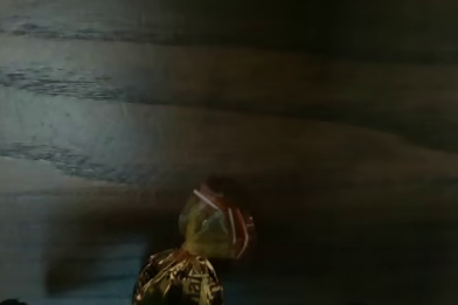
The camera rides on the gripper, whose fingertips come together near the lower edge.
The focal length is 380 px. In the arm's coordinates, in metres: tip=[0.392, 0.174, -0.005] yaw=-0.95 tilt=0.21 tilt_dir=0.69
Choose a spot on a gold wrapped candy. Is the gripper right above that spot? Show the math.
Gold wrapped candy: pixel (181, 290)
Spot straight below the gripper: (189, 303)
Offset right in the image ≈ -0.003 m
Offset up in the image ≈ 0.007 m
Image right, in the arm's axes = (cos(yaw), sin(yaw)) = (cos(-0.95), sin(-0.95)) = (0.582, -0.813)
Image up, in the arm's axes = (-sin(yaw), cos(yaw)) = (0.813, 0.582)
Move = offset right × image right + offset up × image up = -0.003 × (0.582, -0.813) + 0.007 × (0.813, 0.582) = (0.004, 0.007) m
Goal = tip + move = (0.392, 0.174) + (0.004, 0.007) = (0.396, 0.181) m
Length of the move = √(0.004² + 0.007²) = 0.008 m
Lined up (within 0.02 m)? 0.008 < 0.02, so yes
